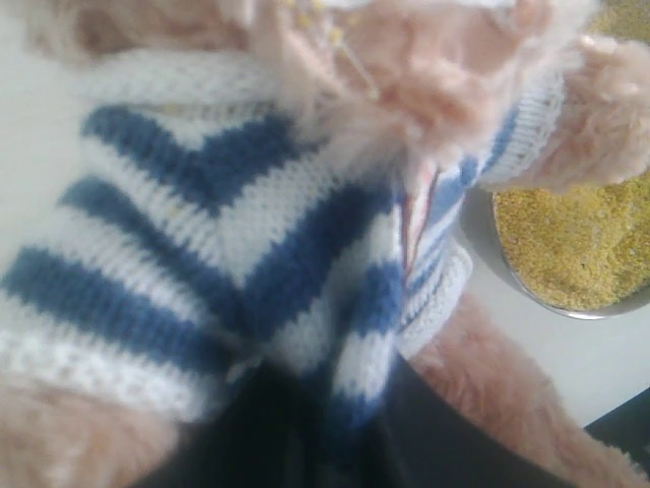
Tell me: pixel (33, 155) or pixel (199, 288), which is nearer the camera? Tell me briefly.
The closer one is pixel (199, 288).
Please give distance of pixel (276, 332) from pixel (33, 155). Tell me briefly.
roughly 181 millimetres
What's the straight distance from pixel (581, 297) over to pixel (621, 248)? Tell me briefly.
It's about 34 millimetres.
Measure how much further back pixel (581, 297) is relative to pixel (276, 332). Tell me briefly.
Roughly 162 millimetres farther from the camera.
